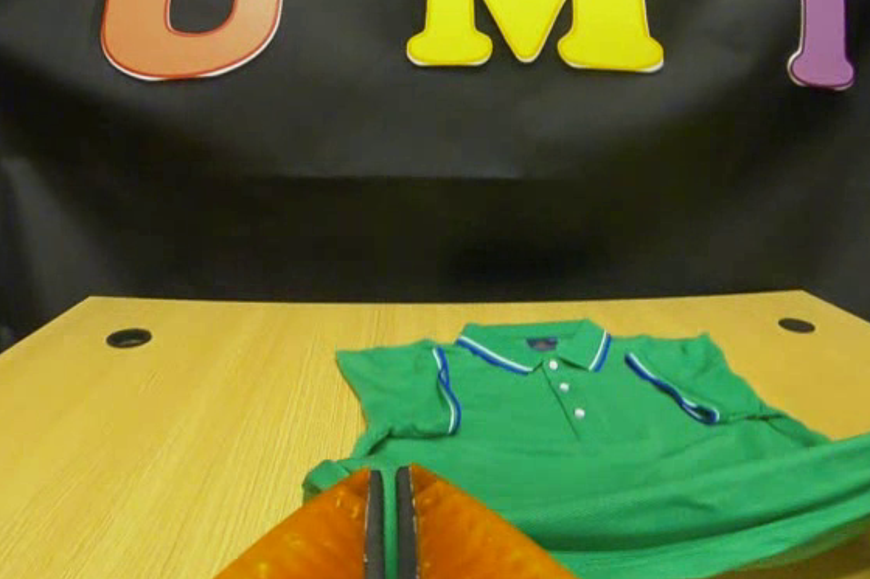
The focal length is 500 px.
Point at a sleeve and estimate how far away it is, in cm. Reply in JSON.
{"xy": [396, 376], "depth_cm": 46.9}
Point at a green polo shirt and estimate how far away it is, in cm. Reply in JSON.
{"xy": [605, 433], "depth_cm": 34.7}
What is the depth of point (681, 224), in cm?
62.0
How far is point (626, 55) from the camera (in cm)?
54.7
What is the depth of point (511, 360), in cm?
48.2
